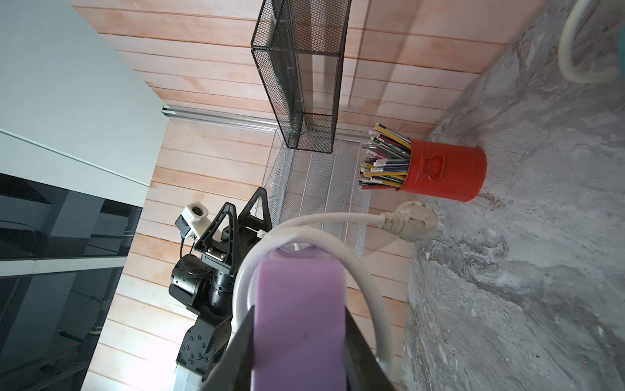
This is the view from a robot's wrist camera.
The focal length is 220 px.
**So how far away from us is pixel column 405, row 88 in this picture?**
approximately 0.513 meters

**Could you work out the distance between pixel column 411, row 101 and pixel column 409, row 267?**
approximately 0.422 meters

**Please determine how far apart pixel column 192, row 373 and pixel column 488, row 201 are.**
approximately 0.516 meters

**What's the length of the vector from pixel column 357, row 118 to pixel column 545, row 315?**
approximately 0.548 meters

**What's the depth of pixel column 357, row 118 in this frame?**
approximately 0.657 meters

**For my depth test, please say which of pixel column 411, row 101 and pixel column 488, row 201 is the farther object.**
pixel column 411, row 101

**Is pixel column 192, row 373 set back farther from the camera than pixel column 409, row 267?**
no

